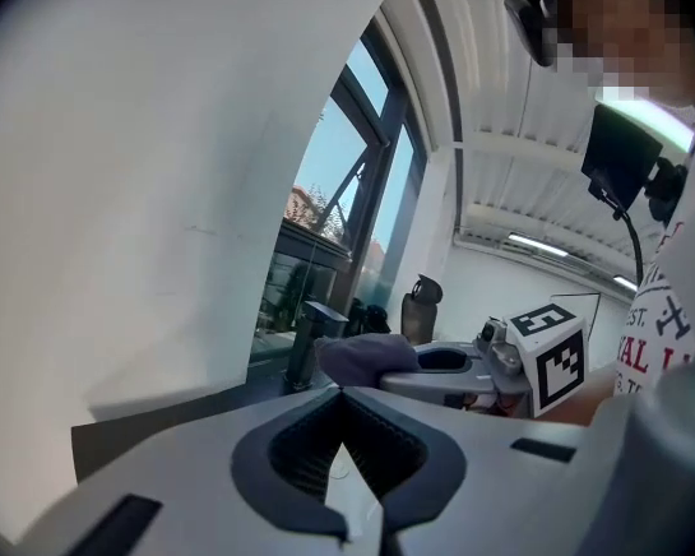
So is the cloth at [365, 352] further from the camera than 7.7 cm, would you say?
[A] No [B] Yes
B
Which is farther away in this picture, the surface at [239, 171] or the dark bottle at [418, 306]?
[A] the dark bottle at [418, 306] [B] the surface at [239, 171]
A
the depth at the surface at [468, 265]?
[A] 922 cm [B] 2016 cm [C] 193 cm [D] 422 cm
D
